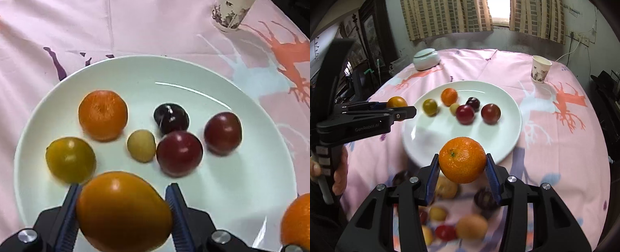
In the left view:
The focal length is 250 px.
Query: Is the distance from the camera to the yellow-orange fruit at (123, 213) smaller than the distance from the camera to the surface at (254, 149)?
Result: yes
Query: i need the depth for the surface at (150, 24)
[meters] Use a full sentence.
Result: The depth of the surface at (150, 24) is 0.378 meters.
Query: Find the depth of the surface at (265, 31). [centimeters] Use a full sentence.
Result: The distance between the lens and the surface at (265, 31) is 43.2 centimeters.
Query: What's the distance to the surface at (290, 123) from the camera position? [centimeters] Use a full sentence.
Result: The surface at (290, 123) sits 30.0 centimeters from the camera.
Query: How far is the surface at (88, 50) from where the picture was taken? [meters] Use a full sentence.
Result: From where the picture was taken, the surface at (88, 50) is about 0.317 meters away.
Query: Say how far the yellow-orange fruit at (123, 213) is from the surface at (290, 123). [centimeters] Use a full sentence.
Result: The distance from the yellow-orange fruit at (123, 213) to the surface at (290, 123) is 28.7 centimeters.
